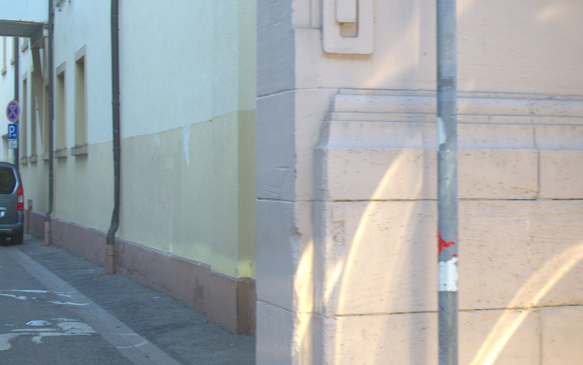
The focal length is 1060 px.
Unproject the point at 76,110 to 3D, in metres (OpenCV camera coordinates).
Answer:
(-3.94, -1.32, 19.37)

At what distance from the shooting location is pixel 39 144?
26.5m

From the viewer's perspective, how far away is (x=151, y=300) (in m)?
10.6

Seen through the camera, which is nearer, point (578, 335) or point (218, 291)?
point (578, 335)

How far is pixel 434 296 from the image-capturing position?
2.92m

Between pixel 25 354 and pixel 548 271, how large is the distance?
4.89 m

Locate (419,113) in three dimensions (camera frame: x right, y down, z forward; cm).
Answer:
(40, -21, 333)

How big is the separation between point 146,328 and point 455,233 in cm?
605

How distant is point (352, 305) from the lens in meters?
3.25

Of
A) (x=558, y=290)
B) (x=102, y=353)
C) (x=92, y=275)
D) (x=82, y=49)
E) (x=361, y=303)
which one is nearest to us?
(x=361, y=303)

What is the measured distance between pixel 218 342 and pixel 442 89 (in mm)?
4931

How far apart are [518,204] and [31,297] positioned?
8549 millimetres

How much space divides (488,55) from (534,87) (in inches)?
7.5

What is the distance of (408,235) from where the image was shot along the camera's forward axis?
10.7ft

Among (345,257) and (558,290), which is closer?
(345,257)

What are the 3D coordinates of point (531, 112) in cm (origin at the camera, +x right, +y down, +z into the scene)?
(79, -23, 346)

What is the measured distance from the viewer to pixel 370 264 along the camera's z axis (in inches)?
128

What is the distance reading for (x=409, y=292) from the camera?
3.27m

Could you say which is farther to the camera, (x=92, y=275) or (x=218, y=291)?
(x=92, y=275)

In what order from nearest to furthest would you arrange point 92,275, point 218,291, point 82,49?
point 218,291 → point 92,275 → point 82,49

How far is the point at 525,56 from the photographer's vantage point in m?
3.49

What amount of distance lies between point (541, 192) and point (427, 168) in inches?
16.0

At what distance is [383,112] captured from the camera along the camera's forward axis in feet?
10.8
